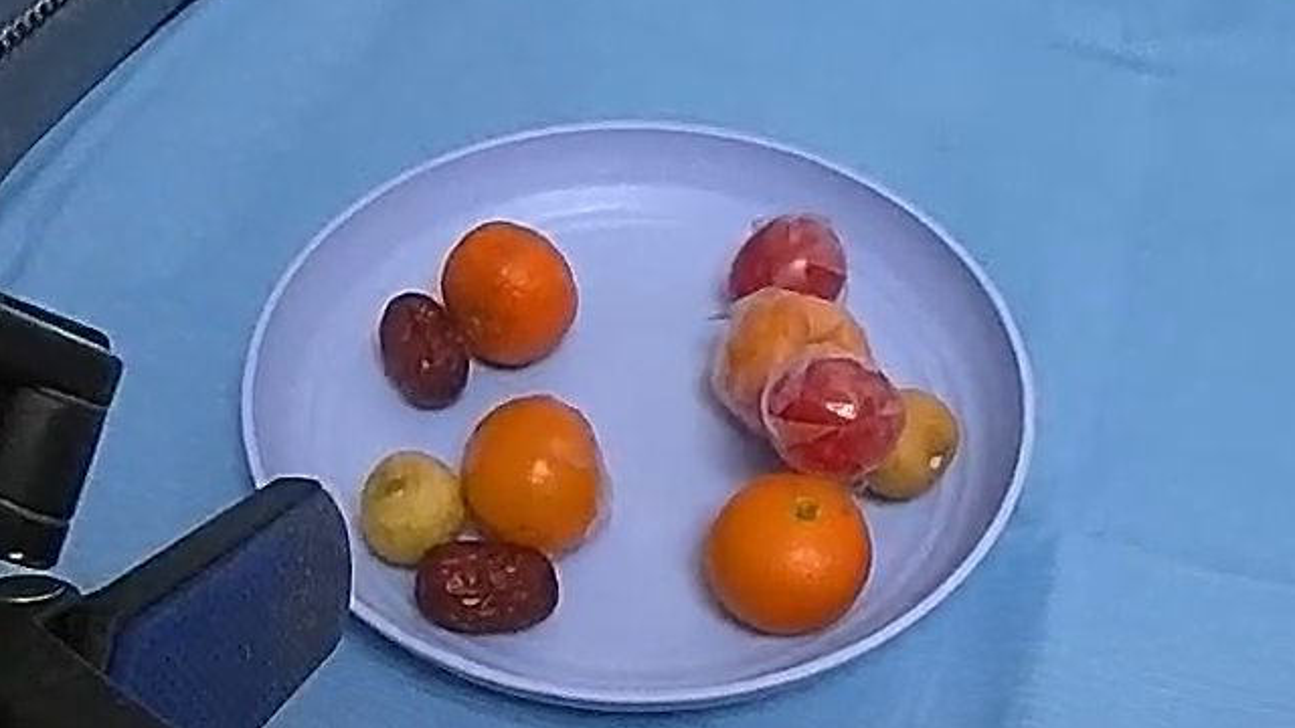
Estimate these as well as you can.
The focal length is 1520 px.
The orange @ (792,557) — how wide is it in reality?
Probably around 3.8 centimetres.
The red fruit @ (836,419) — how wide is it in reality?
I'd estimate 3.2 centimetres.
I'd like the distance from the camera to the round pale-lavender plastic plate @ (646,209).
Estimated at 44.2 centimetres.
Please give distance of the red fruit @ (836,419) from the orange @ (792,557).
Best guess: 3.3 centimetres.
